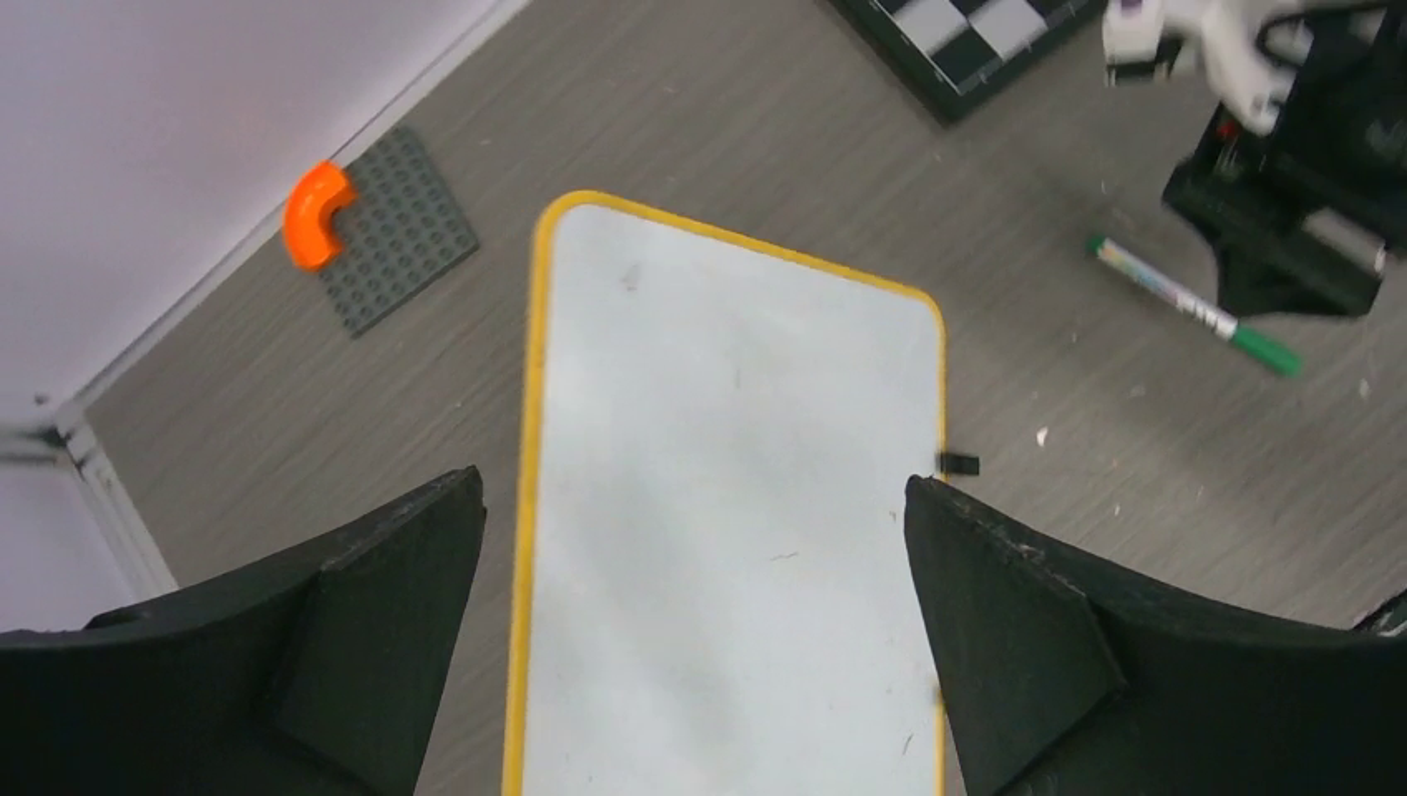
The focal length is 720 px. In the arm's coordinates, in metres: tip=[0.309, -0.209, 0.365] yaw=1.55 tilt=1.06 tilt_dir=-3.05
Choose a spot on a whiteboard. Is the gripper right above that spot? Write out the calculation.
Whiteboard: at (730, 498)
Spot straight below the gripper: (779, 511)
Offset right in the picture ~ -0.021 m
Offset up in the picture ~ 0.007 m
Picture right, in the arm's axes = (cos(yaw), sin(yaw)) = (cos(1.55), sin(1.55)) = (0.021, 1.000)
Picture up, in the arm's axes = (-sin(yaw), cos(yaw)) = (-1.000, 0.021)
Move = offset right * picture right + offset up * picture up = -0.021 * (0.021, 1.000) + 0.007 * (-1.000, 0.021) = (-0.007, -0.021) m
Target = tip + move = (0.309, -0.209) + (-0.007, -0.021) = (0.302, -0.230) m
Length of the move = sqrt((-0.007)**2 + (-0.021)**2) = 0.022 m
Lined up (within 0.02 m)? 0.022 >= 0.02, so no
